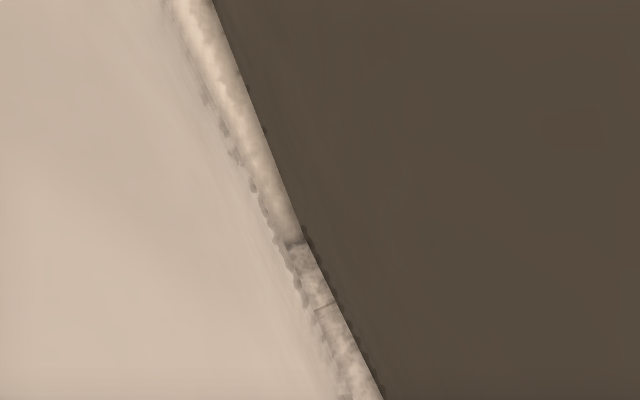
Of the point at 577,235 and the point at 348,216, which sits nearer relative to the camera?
the point at 577,235

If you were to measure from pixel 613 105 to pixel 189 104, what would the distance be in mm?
339

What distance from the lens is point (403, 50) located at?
15.2 cm

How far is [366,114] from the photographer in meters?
0.227

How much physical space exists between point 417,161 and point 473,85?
6.8 centimetres

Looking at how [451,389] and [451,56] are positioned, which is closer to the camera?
[451,56]

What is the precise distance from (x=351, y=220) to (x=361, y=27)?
0.269m

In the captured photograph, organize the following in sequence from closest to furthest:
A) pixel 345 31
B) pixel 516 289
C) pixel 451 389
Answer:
pixel 516 289, pixel 345 31, pixel 451 389

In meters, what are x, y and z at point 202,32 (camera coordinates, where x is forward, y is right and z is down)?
(1.000, -0.294, -0.420)

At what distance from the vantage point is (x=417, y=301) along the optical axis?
0.305 metres

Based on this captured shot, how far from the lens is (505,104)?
0.110m

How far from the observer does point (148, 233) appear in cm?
9.9

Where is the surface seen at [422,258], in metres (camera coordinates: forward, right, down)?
(0.245, 0.063, 0.036)

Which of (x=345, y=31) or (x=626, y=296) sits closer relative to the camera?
(x=626, y=296)

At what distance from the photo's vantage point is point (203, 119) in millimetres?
444

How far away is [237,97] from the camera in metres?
1.179

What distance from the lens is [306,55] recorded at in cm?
30.0

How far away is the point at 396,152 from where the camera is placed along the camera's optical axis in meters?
0.207

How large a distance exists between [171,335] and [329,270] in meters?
1.100

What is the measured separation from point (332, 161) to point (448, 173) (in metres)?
0.230

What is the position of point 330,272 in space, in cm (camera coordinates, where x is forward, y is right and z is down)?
(116.5, 3.1, 21.2)

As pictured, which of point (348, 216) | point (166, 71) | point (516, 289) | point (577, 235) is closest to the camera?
point (577, 235)

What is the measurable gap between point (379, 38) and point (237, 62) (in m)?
0.953
